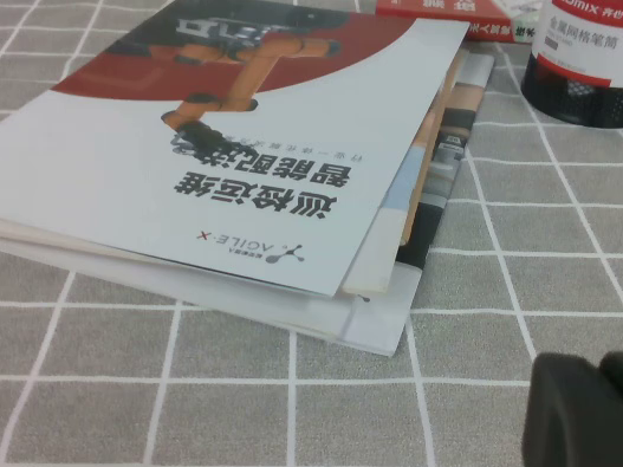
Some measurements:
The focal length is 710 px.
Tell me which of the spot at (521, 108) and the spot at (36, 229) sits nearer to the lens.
spot at (36, 229)

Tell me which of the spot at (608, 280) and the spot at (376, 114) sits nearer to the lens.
spot at (608, 280)

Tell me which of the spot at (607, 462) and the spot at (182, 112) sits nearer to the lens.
spot at (607, 462)

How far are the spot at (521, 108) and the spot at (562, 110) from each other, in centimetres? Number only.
2.4

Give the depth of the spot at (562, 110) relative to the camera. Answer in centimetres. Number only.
43.1

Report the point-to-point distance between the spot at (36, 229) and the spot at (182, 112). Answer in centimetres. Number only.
11.6

